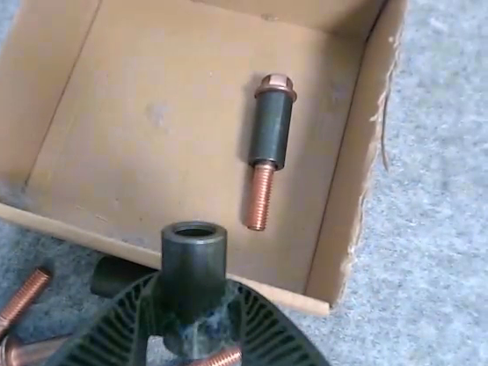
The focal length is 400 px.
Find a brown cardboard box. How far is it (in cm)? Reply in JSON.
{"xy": [105, 135], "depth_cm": 20.8}
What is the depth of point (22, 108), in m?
0.186
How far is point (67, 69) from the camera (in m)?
0.212
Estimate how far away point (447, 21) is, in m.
0.215
